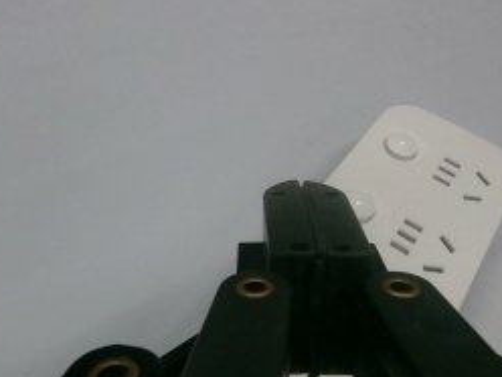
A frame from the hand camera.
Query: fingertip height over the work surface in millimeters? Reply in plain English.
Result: The tips are 80 mm up.
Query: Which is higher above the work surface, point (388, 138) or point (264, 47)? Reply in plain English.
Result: Point (388, 138) is higher.
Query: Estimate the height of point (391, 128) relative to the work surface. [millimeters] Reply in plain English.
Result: Its height is 31 mm.
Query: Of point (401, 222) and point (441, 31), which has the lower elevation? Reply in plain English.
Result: Point (441, 31) is lower.
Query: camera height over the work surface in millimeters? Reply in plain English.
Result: It's 167 mm up.
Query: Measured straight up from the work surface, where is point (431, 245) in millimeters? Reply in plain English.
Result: It's 30 mm up.
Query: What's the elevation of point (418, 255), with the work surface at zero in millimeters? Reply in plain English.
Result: Its height is 30 mm.
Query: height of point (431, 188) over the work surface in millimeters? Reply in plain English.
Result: Its height is 31 mm.
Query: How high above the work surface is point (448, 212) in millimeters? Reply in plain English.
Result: It's 30 mm up.
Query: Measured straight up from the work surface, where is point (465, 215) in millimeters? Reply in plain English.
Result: It's 30 mm up.
